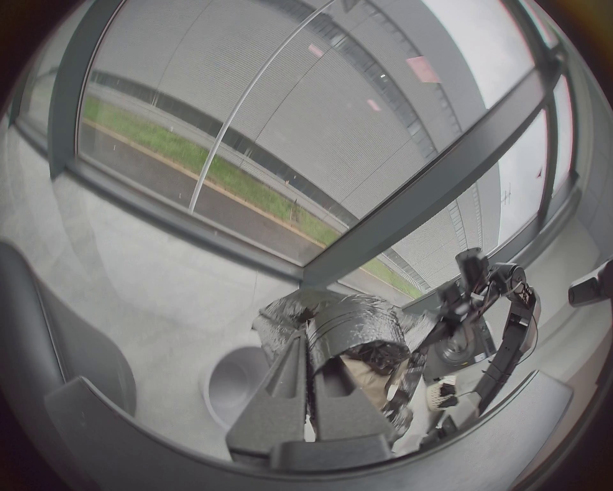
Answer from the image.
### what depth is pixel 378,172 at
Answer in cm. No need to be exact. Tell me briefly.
Relative to the camera, pixel 378,172 sits at a depth of 57 centimeters.

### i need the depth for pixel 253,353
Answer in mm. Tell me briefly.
Measured from the camera, pixel 253,353 is 372 millimeters away.

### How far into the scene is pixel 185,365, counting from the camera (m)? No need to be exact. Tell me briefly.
The estimated depth of pixel 185,365 from the camera is 0.37 meters.

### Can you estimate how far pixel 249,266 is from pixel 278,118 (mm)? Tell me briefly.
The distance from pixel 278,118 to pixel 249,266 is 636 millimeters.

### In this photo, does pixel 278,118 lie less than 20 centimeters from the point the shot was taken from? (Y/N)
N.

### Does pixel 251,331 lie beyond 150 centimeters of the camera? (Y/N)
N.

